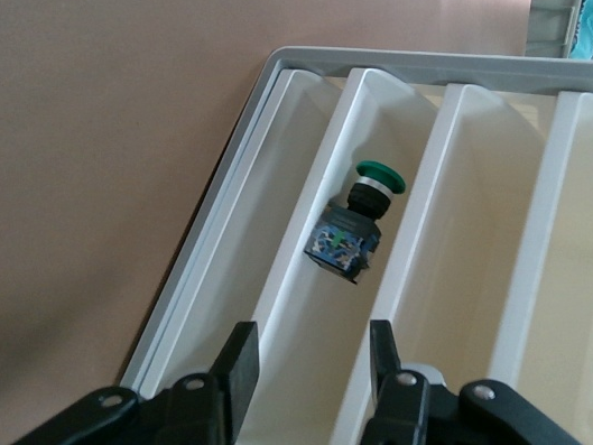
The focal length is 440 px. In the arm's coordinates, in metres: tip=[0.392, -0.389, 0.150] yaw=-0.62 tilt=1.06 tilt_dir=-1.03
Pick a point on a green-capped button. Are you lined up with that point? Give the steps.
Green-capped button: at (355, 215)
Where the gripper would land if it went straight down: (76, 233)
Gap right in the image ≈ 0.115 m
Gap up in the image ≈ -0.015 m, ignoring height (the point only appears above the landing spot because of the viewpoint)
Image right, in the arm's axes = (cos(yaw), sin(yaw)) = (cos(-0.62), sin(-0.62)) = (0.814, -0.581)
Image up, in the arm's axes = (-sin(yaw), cos(yaw)) = (0.581, 0.814)
Move = gap right × image right + gap up × image up = 0.115 × (0.814, -0.581) + (-0.015) × (0.581, 0.814) = (0.085, -0.079) m
New position = tip + move = (0.392, -0.389) + (0.085, -0.079) = (0.477, -0.468) m
Length of the move = √(0.085² + (-0.079)²) = 0.116 m
Lined up (within 0.02 m)? 0.116 ≥ 0.02, so no
